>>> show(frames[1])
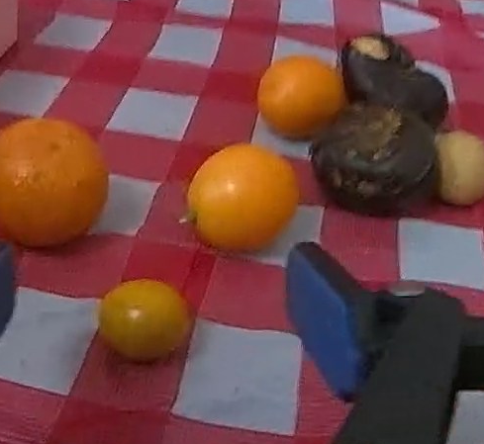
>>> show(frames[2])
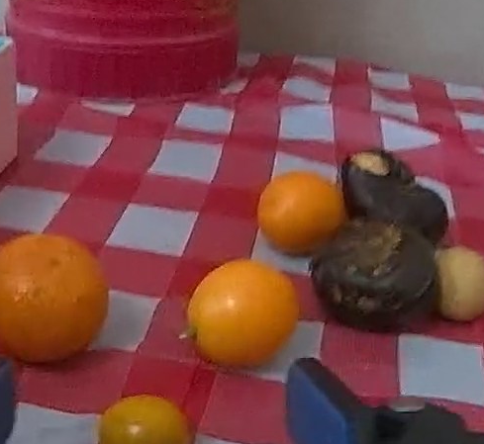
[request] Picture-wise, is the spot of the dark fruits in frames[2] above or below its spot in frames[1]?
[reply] Below.
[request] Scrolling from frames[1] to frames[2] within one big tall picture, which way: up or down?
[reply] Up.
